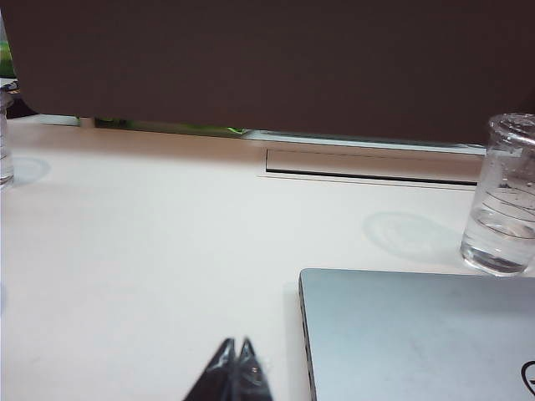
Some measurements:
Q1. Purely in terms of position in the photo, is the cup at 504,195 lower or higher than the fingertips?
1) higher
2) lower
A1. 1

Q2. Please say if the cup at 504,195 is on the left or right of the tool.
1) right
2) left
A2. 1

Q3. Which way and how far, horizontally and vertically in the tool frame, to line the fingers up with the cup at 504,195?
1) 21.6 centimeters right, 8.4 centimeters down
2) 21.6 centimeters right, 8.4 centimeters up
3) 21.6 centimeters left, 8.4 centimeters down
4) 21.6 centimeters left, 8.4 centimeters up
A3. 1

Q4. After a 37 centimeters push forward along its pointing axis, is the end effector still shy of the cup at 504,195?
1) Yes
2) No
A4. 2

